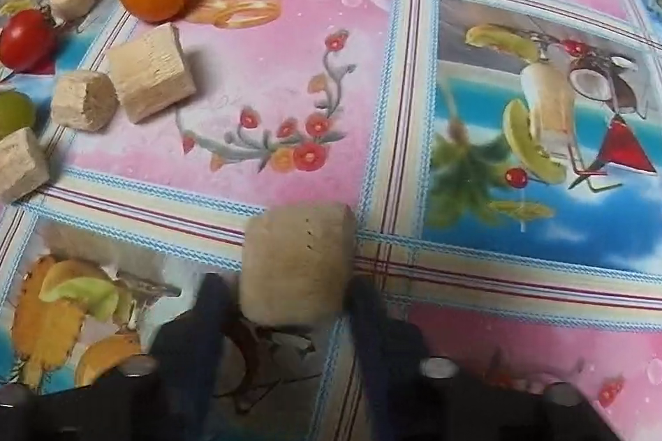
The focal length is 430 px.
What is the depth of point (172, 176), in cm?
15.4
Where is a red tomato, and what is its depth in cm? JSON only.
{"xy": [28, 37], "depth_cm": 17.5}
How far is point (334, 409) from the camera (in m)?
0.111
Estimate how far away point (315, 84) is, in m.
0.167
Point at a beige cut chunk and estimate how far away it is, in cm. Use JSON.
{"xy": [295, 267], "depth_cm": 10.1}
